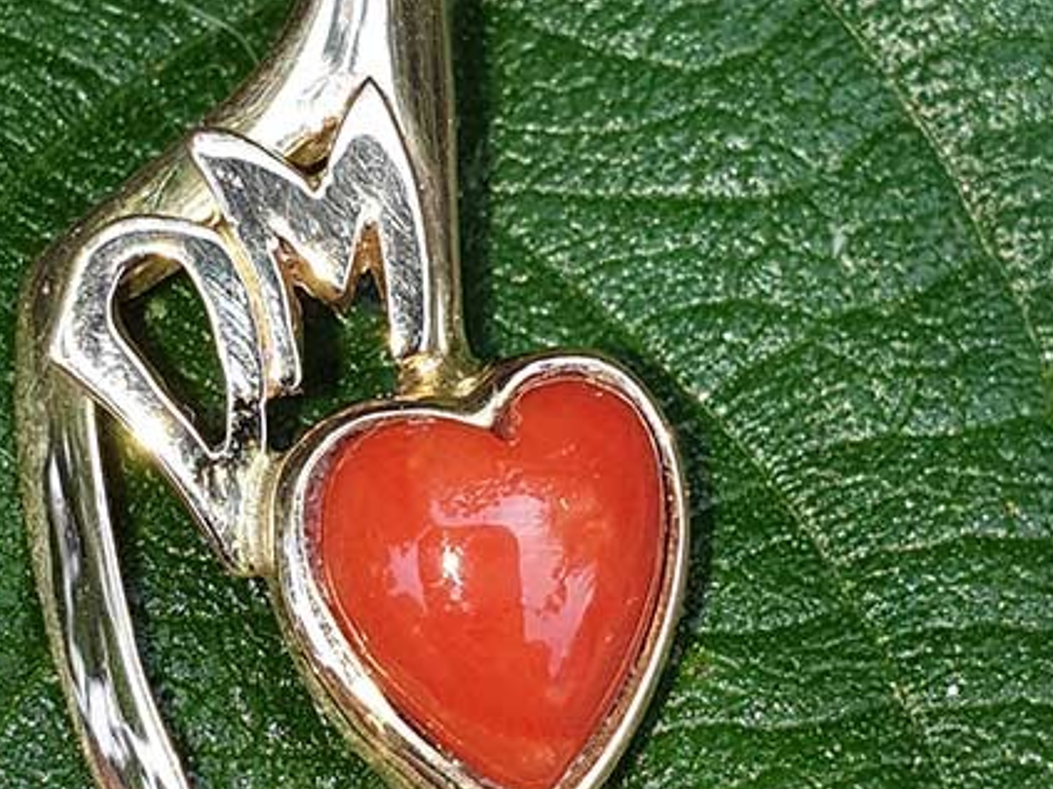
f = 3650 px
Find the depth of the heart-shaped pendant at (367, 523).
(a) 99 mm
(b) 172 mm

a

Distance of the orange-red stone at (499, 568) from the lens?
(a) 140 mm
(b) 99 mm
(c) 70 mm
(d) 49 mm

b

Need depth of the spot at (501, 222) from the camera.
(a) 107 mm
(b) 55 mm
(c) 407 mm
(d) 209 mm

a

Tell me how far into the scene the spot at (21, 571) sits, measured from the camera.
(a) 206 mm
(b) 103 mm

b

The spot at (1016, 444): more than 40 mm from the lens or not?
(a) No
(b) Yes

b

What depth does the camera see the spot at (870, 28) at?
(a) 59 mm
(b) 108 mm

b

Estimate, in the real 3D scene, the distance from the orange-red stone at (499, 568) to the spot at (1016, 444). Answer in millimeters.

16 mm

